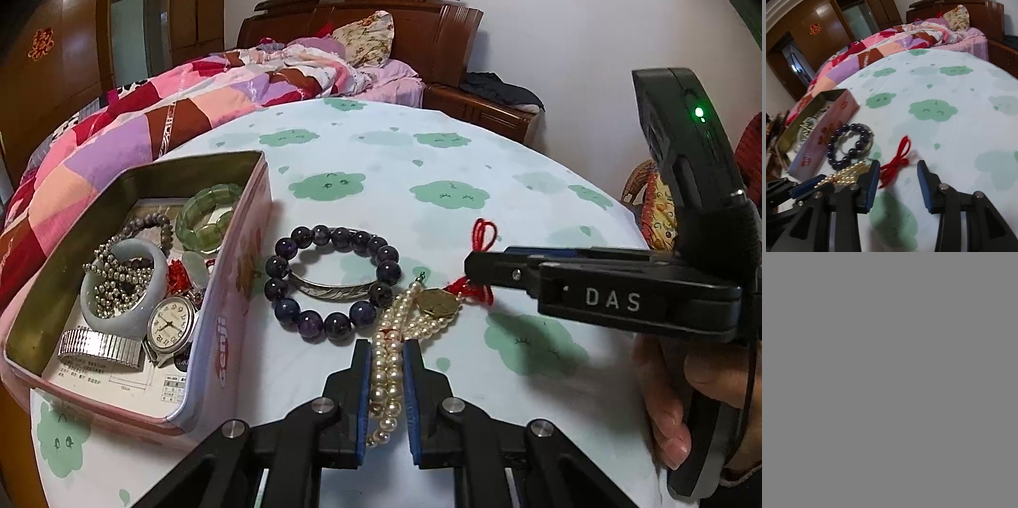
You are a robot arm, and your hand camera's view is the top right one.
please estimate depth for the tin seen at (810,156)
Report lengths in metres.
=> 0.169 m.
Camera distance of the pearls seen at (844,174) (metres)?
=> Roughly 0.134 m from the viewpoint.
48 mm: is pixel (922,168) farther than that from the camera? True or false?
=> true
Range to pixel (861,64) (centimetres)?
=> Somewhere near 73.0 cm.
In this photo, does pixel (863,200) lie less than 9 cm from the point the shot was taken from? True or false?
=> true
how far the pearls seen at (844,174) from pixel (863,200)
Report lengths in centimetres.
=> My estimate is 7.8 cm.
